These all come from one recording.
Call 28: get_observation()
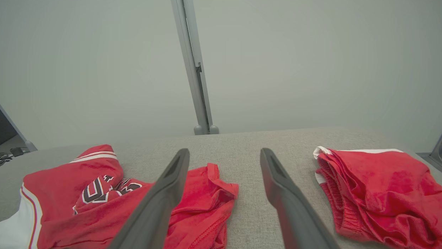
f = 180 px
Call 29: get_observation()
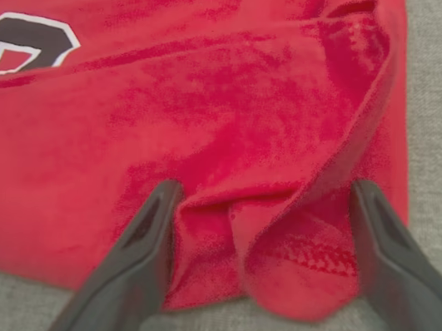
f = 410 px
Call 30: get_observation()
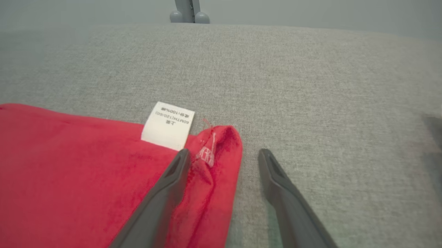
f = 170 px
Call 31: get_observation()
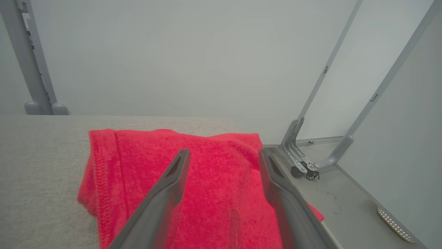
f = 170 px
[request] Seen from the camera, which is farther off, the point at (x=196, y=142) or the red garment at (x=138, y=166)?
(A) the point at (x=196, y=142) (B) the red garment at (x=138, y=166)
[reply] A
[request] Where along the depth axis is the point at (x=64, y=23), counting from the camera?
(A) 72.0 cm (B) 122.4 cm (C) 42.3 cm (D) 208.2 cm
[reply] C
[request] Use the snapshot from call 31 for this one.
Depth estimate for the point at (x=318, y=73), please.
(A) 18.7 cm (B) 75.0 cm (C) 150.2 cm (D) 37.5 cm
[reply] B
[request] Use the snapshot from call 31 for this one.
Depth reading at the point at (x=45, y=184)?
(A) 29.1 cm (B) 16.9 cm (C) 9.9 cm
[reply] B
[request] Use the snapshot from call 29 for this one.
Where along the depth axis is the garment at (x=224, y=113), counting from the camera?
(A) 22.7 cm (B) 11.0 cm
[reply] B
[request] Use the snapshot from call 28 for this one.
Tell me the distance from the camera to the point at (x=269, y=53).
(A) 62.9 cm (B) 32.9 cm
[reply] A
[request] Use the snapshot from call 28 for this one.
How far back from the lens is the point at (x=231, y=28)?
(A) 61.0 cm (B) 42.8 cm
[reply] A
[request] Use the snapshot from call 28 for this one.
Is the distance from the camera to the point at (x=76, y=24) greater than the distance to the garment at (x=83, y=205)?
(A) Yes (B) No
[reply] A
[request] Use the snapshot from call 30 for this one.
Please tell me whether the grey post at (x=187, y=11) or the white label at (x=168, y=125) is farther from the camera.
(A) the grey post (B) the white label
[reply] A
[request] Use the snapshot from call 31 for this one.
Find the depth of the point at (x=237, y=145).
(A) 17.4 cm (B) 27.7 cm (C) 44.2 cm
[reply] A
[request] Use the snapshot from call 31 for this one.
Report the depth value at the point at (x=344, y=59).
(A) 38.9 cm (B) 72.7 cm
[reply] B
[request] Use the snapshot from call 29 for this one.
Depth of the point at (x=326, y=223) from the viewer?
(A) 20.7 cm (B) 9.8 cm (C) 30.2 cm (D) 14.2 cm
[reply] B
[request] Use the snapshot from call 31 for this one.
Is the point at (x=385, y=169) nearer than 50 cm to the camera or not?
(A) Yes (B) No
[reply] B
